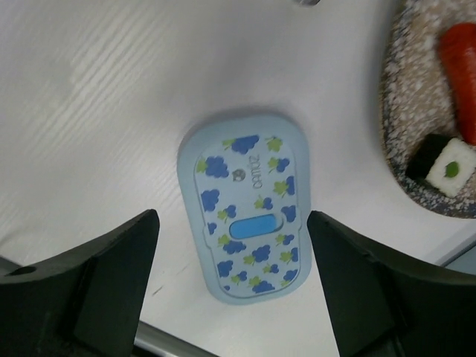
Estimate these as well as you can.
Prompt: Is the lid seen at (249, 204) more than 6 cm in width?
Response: Yes

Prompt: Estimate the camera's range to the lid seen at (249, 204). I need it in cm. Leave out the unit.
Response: 23.6

